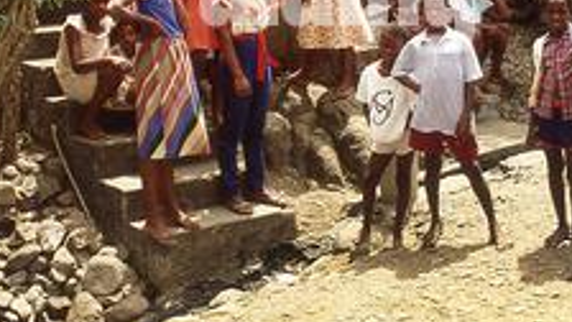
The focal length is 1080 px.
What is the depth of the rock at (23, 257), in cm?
710.2
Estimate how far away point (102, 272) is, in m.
6.844
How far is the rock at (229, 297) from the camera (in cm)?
662.7
